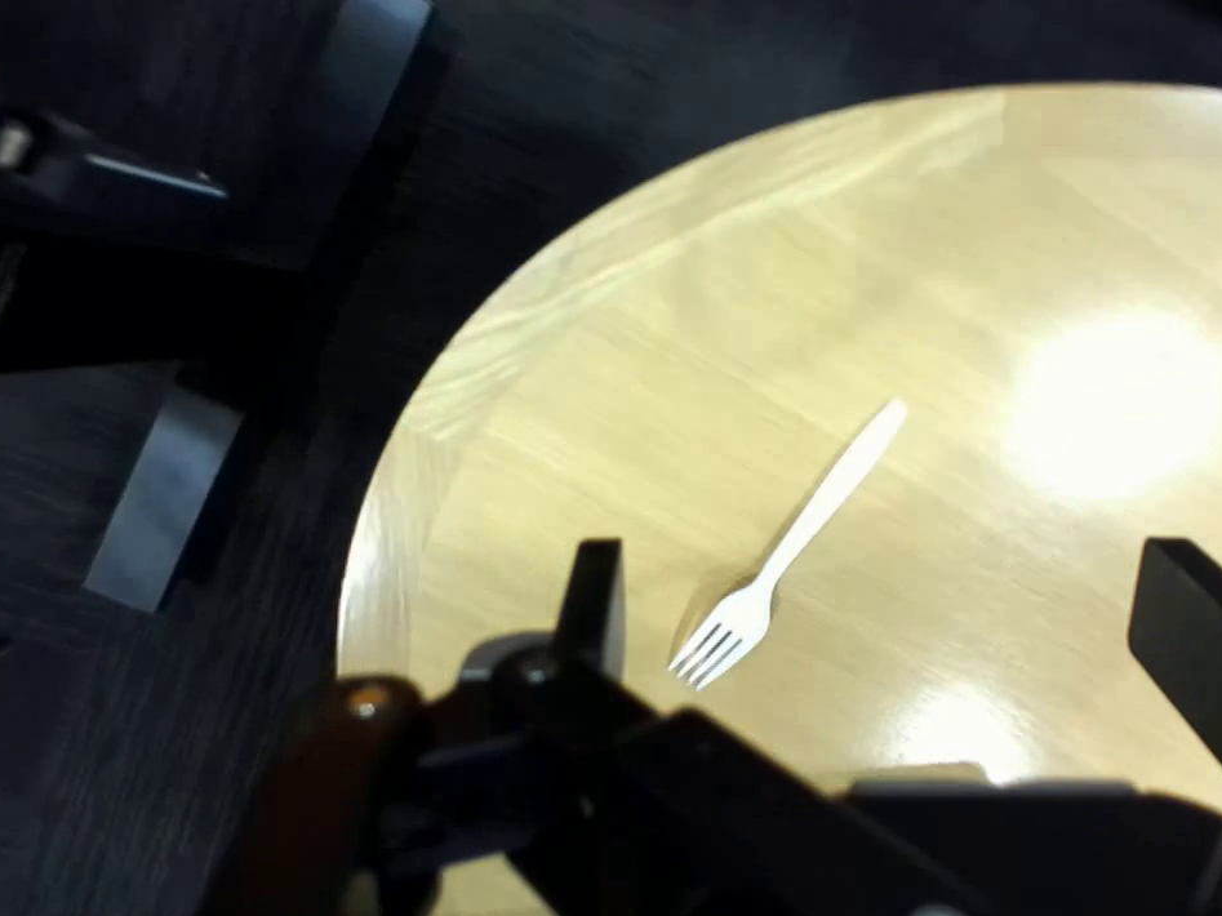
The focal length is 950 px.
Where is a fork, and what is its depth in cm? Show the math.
Location: (749, 612)
Edges: (687, 683), (903, 424)
Size in pixels = sqrt((903 - 687)**2 + (683 - 424)**2) = 337 px
Real size ~ 15.4 cm
Distance from the camera = focal length * real size / size in pixels = 950 * 15.4 / 337 = 43.4 cm
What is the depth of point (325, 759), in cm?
9.7
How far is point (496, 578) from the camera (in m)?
0.419
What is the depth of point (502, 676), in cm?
11.3
